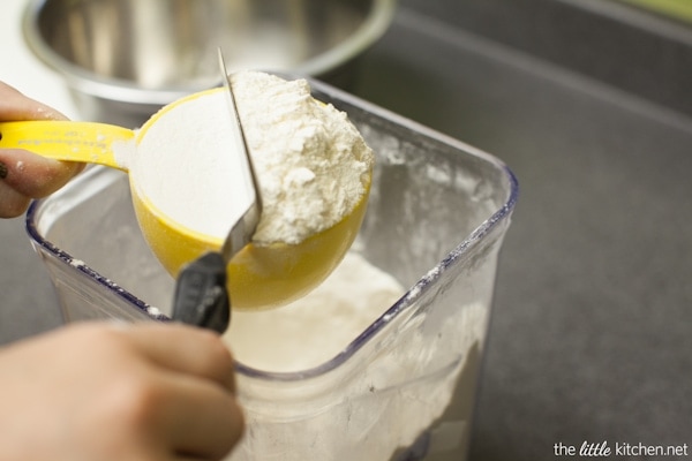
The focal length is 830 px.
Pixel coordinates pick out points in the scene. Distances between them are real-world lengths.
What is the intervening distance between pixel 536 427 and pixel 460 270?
0.69ft

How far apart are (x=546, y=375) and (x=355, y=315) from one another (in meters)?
0.18

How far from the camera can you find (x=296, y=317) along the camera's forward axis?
1.86ft

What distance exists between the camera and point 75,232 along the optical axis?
19.8 inches

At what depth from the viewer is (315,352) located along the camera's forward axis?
0.55 m

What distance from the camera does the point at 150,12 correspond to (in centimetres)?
95

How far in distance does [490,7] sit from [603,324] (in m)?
0.43

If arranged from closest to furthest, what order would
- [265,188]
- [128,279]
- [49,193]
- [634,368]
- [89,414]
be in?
[89,414]
[265,188]
[49,193]
[128,279]
[634,368]

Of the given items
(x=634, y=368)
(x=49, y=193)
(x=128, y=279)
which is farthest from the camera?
(x=634, y=368)

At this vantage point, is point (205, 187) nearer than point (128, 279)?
Yes

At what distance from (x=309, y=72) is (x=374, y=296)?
25 cm

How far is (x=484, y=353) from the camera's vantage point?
0.56 metres

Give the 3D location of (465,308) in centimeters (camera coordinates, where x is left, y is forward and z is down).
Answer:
(-7, 50, 5)

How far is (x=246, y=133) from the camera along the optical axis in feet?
1.32

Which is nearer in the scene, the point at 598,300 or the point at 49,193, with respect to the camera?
the point at 49,193

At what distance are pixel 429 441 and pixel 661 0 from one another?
559mm

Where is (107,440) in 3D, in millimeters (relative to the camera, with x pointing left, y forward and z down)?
(72, 249, 63)

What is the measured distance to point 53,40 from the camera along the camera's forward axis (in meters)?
0.87

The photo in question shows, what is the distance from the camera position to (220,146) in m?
0.41

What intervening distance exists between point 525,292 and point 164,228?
0.41m

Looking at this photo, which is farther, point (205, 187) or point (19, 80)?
point (19, 80)

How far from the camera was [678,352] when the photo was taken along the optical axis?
663 mm

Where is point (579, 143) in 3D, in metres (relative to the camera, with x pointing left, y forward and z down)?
(-0.24, 0.86, -0.09)
